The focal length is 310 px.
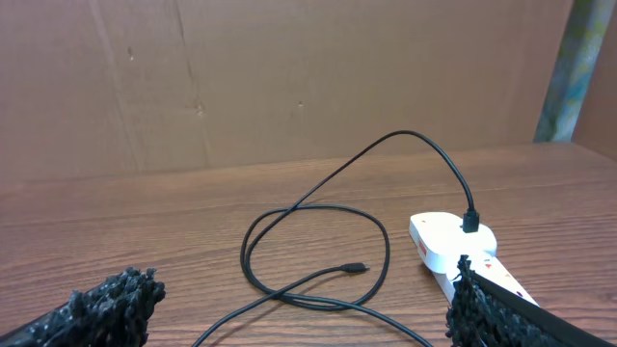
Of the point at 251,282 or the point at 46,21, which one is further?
the point at 46,21

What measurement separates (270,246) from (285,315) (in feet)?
0.360

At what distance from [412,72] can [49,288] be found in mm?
626

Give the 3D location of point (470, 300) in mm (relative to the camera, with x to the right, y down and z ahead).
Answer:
(46, 36, 86)

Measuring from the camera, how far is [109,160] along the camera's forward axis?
0.632m

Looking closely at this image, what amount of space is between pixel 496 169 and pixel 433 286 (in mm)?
325

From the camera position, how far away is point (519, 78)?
58.4 cm

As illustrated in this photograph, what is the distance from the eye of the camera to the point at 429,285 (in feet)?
1.060

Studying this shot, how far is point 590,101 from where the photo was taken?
0.587 m

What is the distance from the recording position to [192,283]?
35.1cm

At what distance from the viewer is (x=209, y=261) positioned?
383 mm

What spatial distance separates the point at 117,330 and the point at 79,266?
401 mm

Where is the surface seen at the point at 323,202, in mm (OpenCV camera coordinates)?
(27, 48, 488)

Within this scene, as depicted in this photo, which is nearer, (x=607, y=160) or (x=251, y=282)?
(x=251, y=282)

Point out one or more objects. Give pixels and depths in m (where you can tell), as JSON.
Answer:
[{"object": "cable", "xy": [355, 268]}, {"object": "strip", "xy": [448, 240], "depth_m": 0.303}, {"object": "brown cardboard wall", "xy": [288, 78], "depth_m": 0.575}]

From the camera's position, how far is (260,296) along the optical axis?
0.329 metres

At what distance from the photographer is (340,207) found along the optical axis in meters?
0.469

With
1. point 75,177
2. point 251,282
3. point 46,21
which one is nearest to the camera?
point 251,282
